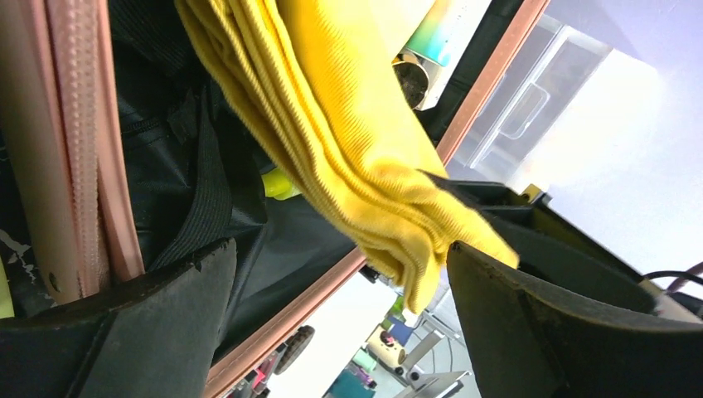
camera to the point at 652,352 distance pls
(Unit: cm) 5.0 centimeters
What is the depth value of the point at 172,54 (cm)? 16.1 centimeters
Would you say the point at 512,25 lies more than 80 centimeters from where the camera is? no
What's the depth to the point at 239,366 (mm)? 285 millimeters
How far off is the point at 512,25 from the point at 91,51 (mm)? 396 millimeters
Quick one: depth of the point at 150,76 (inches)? 6.2 inches
